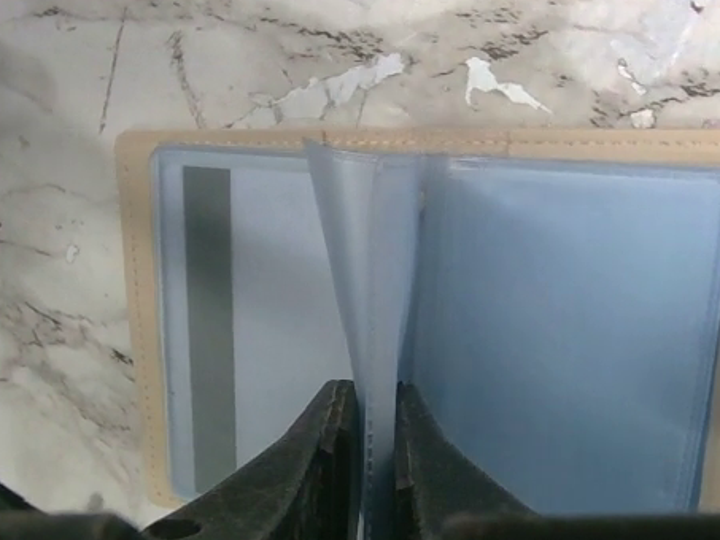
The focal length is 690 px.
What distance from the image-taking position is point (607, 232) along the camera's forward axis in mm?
140

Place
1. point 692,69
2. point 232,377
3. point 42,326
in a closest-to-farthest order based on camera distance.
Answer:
point 692,69 < point 232,377 < point 42,326

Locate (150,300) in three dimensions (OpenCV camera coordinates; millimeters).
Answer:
(-57, 9, 191)

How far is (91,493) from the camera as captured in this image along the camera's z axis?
211 millimetres

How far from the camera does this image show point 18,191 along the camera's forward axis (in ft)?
0.666

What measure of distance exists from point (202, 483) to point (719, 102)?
159 mm

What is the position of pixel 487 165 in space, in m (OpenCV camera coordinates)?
(0.028, -0.022, 0.149)

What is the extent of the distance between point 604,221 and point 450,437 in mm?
60

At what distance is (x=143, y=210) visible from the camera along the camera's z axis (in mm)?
187

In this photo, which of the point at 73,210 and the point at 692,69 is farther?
the point at 73,210

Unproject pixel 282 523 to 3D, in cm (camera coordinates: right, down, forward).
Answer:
(-0.8, 2.7, 7.3)

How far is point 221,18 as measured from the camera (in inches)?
6.71

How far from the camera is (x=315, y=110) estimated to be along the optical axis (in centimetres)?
16.5

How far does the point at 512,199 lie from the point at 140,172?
0.324 feet

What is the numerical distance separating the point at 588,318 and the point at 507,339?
0.018m

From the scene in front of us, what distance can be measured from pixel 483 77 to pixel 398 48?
0.021 meters

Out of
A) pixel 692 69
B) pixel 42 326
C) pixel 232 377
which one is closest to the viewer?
pixel 692 69

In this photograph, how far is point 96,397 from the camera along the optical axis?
0.204m

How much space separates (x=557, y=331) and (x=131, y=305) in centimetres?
11.6

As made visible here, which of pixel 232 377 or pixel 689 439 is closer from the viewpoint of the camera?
pixel 689 439

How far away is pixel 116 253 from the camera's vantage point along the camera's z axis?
19.3 centimetres

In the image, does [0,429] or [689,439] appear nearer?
[689,439]

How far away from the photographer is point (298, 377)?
173 mm
